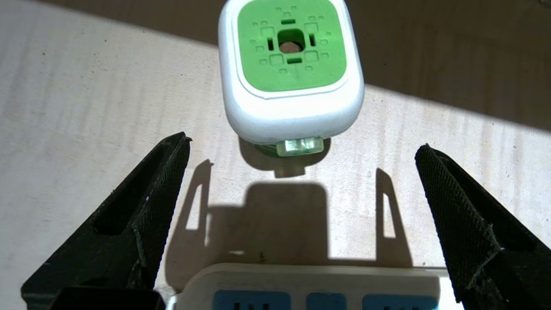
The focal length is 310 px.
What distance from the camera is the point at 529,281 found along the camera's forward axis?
0.067m

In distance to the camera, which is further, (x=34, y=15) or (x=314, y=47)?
(x=34, y=15)

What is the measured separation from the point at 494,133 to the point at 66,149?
262 millimetres

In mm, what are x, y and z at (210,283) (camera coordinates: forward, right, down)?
(140, -30, 59)

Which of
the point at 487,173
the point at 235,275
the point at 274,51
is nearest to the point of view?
the point at 274,51

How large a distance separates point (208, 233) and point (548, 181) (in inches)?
8.07

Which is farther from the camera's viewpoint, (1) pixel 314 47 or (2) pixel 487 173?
(2) pixel 487 173

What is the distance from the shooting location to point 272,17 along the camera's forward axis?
4.27 inches

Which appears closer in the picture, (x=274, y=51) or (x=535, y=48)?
(x=274, y=51)

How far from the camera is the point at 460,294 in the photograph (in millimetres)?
90

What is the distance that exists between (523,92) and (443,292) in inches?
5.44

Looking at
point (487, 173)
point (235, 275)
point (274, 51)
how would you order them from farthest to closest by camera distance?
point (487, 173) > point (235, 275) > point (274, 51)

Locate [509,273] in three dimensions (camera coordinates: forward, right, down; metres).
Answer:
(0.071, 0.055, 0.028)

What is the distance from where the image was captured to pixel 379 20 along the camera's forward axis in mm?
199

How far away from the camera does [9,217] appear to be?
0.181m

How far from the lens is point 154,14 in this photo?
7.89 inches

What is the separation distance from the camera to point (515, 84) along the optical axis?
19.2 centimetres

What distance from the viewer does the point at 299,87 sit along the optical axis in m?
0.104

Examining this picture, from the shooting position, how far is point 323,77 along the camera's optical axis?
10.4 cm

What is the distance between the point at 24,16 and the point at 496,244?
10.88 inches

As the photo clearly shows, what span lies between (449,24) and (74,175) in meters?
0.255

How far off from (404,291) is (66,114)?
0.215 meters

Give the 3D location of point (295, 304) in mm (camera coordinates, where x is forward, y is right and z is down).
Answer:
(137, 9, 67)
